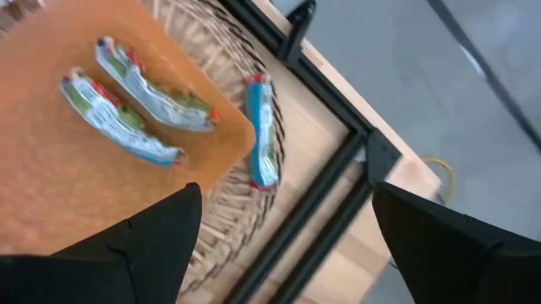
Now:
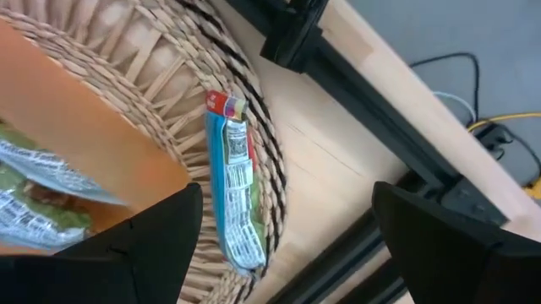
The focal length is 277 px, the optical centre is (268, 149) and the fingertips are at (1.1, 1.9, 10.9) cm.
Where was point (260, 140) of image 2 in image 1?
[271, 108]
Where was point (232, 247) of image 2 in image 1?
[260, 168]
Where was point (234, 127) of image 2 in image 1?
[266, 88]
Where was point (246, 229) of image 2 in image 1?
[265, 160]
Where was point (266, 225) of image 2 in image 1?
[273, 165]
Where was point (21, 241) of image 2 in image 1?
[142, 153]
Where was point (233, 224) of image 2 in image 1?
[261, 152]
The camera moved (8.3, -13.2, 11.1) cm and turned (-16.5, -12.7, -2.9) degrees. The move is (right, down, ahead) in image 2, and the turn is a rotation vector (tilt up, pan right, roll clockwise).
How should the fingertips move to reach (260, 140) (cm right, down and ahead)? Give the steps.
In image 1: (271, 108)
Lens distortion: small
Corrected for the turn = (271, 108) rotated by (16.5, 12.7, 2.9) degrees = (342, 19)
Disparity in y = 19 − 140 = -121 px
Pixels from centre = 19 − 149 = -130 px
Depth = (focal length × move down − pixels from centre × move ahead) ÷ disparity = (277 × (-13.2) − (-130) × 11.1) ÷ (-121) = (-3656.4 − (-1443)) ÷ (-121) = -2213.4 ÷ (-121) = 18.3 cm
Right of the camera = (x − centre x) × depth ÷ focal length = (260 − 268) × 18.3 ÷ 277 = -0.5 cm
Down from the camera = (y − centre y) × depth ÷ focal length = (140 − 149) × 18.3 ÷ 277 = -0.6 cm
Offset = (right, down, depth) − fingertips = (-0.5, -0.6, 18.3) − (1.1, 1.9, 10.9) = (-1.6, -2.5, 7.4) cm
Is that point where the fingertips would close? no
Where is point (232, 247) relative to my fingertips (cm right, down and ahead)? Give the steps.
In image 1: (260, 168)
Lens distortion: small
Corrected for the turn = (260, 168) rotated by (16.5, 12.7, 2.9) degrees = (324, 88)
Disparity in y = 88 − 247 = -159 px
Pixels from centre = 88 − 149 = -61 px
Depth = (focal length × move down − pixels from centre × move ahead) ÷ disparity = (277 × (-13.2) − (-61) × 11.1) ÷ (-159) = (-3656.4 − (-677.1)) ÷ (-159) = -2979.3 ÷ (-159) = 18.7 cm
Right of the camera = (x − centre x) × depth ÷ focal length = (232 − 268) × 18.7 ÷ 277 = -2.4 cm
Down from the camera = (y − centre y) × depth ÷ focal length = (247 − 149) × 18.7 ÷ 277 = 6.6 cm
Offset = (right, down, depth) − fingertips = (-2.4, 6.6, 18.7) − (1.1, 1.9, 10.9) = (-3.5, 4.7, 7.8) cm
Is that point where the fingertips would close? no
